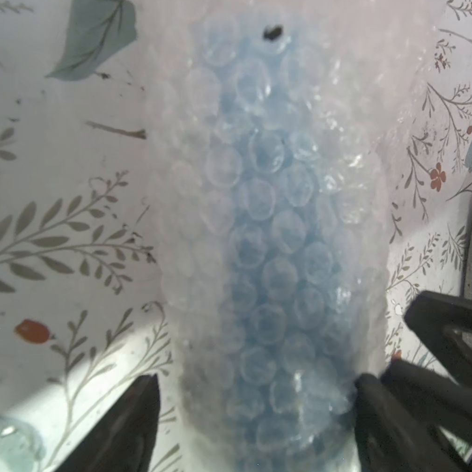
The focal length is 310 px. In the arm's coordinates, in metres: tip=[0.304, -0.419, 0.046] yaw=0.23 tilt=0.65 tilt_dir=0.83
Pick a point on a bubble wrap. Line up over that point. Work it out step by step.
Bubble wrap: at (288, 26)
Spot straight below the gripper: (262, 390)
Gap right in the image ≈ 0.002 m
Gap up in the image ≈ 0.094 m
Image right, in the arm's axes = (cos(yaw), sin(yaw)) = (cos(0.23), sin(0.23)) = (0.974, 0.228)
Image up, in the arm's axes = (-sin(yaw), cos(yaw)) = (-0.228, 0.974)
Move = gap right × image right + gap up × image up = 0.002 × (0.974, 0.228) + 0.094 × (-0.228, 0.974) = (-0.019, 0.092) m
New position = tip + move = (0.304, -0.419) + (-0.019, 0.092) = (0.285, -0.327) m
Distance to move = √((-0.019)² + 0.092²) = 0.094 m
Lined up already (within 0.02 m)? 0.094 ≥ 0.02, so no
